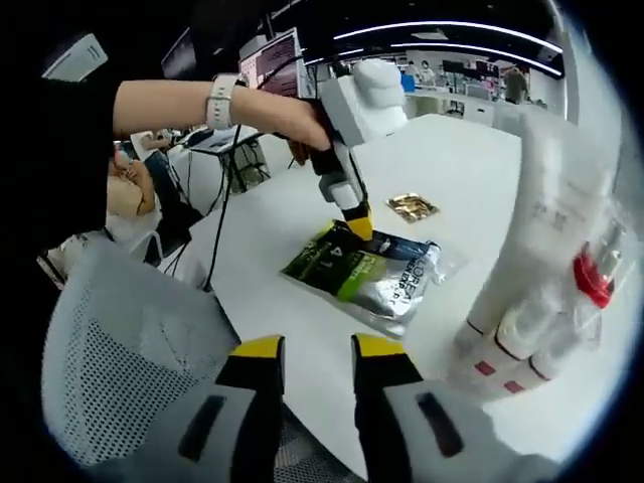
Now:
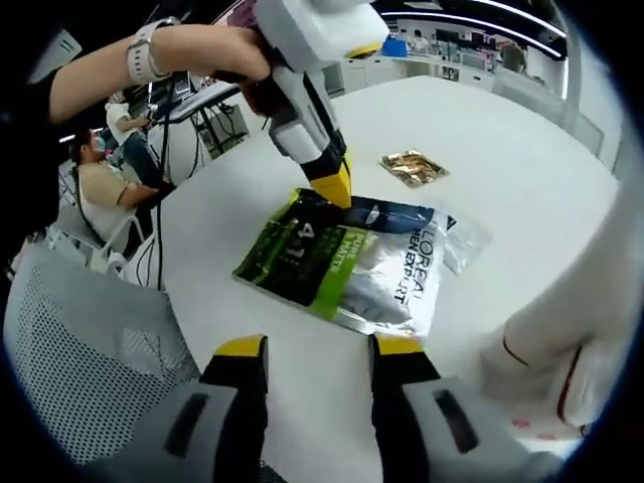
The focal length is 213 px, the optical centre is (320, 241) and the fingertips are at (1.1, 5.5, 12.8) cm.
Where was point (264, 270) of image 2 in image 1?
[303, 273]
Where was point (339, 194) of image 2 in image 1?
[366, 231]
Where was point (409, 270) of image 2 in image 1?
[402, 284]
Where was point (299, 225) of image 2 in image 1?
[331, 247]
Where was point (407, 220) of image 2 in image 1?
[408, 251]
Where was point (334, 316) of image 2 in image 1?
[349, 308]
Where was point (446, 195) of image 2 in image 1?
[436, 229]
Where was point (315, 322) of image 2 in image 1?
[336, 311]
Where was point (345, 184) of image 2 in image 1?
[370, 224]
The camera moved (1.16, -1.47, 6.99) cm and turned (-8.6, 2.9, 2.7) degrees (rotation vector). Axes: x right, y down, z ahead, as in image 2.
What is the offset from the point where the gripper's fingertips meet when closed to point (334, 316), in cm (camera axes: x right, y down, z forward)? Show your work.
Same point in image 1: (349, 308)
Lens distortion: small
Without the rotation = (349, 308) rotated by (8.6, -2.9, -2.7) degrees = (340, 273)
Shift in y = 273 − 316 = -43 px
Pixels from centre = 273 − 241 = 32 px
Depth = (focal length × move down − pixels from centre × move ahead) ÷ shift = (213 × (-1.47) − 32 × 6.99) ÷ (-43) = (-313.11 − 223.68) ÷ (-43) = -536.79 ÷ (-43) = 12.5 cm
Right of the camera ≈ 0.9 cm
Down from the camera ≈ 4.6 cm
From the fingertips = (right, down, depth) − fingertips = (0.9, 4.6, 12.5) − (1.1, 5.5, 12.8) = (-0.2, -0.9, -0.3) cm
Would closing now pinch that exact spot? yes
